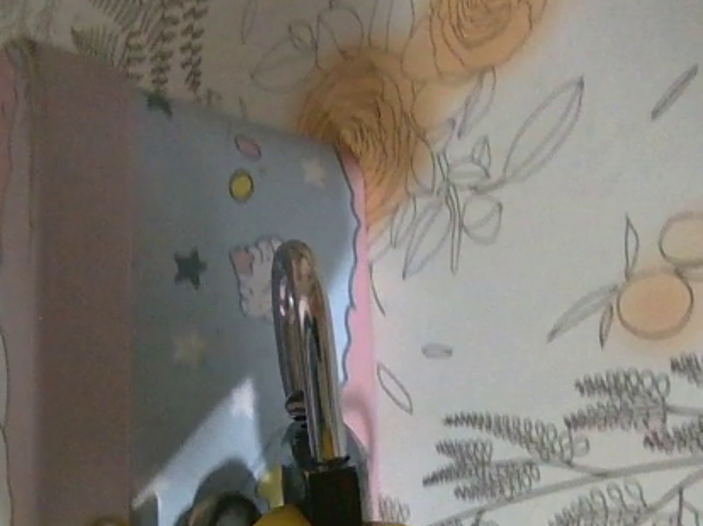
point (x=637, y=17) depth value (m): 0.113
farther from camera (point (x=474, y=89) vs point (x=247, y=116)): point (x=247, y=116)
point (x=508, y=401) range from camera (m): 0.122
